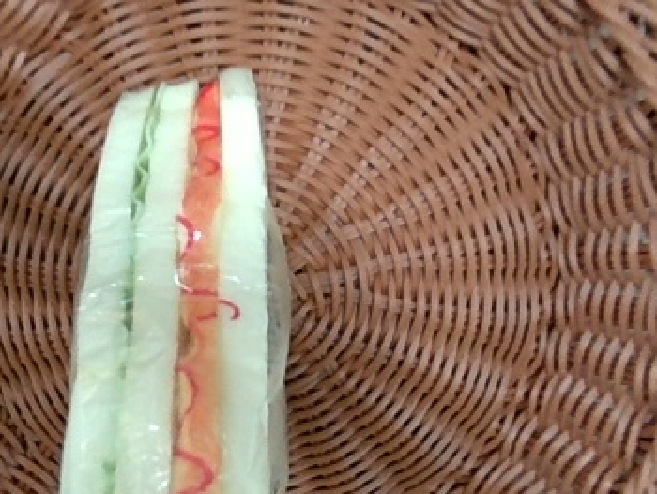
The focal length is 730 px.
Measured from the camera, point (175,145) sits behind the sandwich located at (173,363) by 39 millimetres.
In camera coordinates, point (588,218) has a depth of 255 millimetres.
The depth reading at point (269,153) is 254 millimetres.
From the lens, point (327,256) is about 261 millimetres away.
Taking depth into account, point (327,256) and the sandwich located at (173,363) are 98 millimetres apart.
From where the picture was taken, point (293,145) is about 255 millimetres away.
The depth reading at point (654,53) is 216 millimetres.
